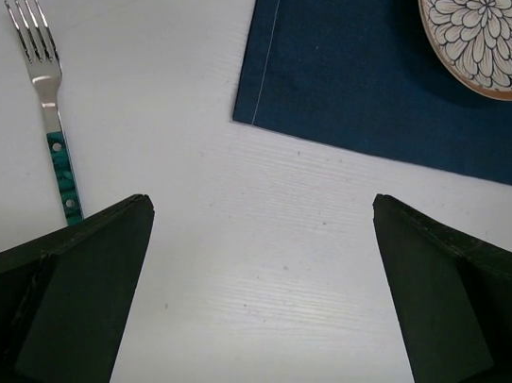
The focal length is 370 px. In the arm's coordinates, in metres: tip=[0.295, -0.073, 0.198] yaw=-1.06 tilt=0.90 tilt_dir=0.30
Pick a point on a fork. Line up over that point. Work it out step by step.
Fork: at (52, 119)
Going straight down, the gripper lands at: (217, 176)
Error right in the picture ≈ -0.131 m
Error up in the picture ≈ 0.049 m
Picture right, in the arm's axes = (cos(yaw), sin(yaw)) = (cos(-1.06), sin(-1.06)) = (0.489, -0.872)
Picture up, in the arm's axes = (-sin(yaw), cos(yaw)) = (0.872, 0.489)
Move = error right × picture right + error up × picture up = -0.131 × (0.489, -0.872) + 0.049 × (0.872, 0.489) = (-0.021, 0.138) m
Target = tip + move = (0.295, -0.073) + (-0.021, 0.138) = (0.274, 0.065) m
Distance to move = √((-0.021)² + 0.138²) = 0.140 m
Lined up to begin with (within 0.02 m)? 0.140 ≥ 0.02, so no
